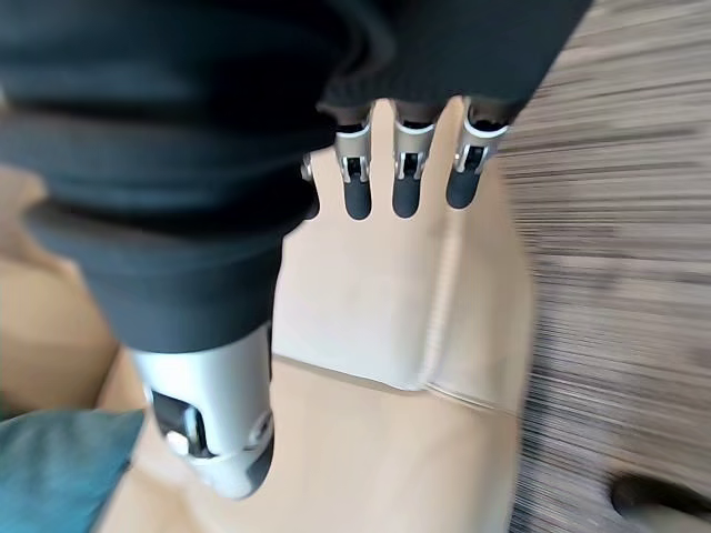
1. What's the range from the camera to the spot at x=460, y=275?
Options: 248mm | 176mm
248mm
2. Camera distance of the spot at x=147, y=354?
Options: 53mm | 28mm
53mm
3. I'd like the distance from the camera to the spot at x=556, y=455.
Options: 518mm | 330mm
518mm
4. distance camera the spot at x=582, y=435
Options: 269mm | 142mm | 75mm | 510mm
510mm
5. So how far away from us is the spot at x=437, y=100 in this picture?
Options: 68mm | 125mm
68mm
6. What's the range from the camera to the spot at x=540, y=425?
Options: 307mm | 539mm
539mm
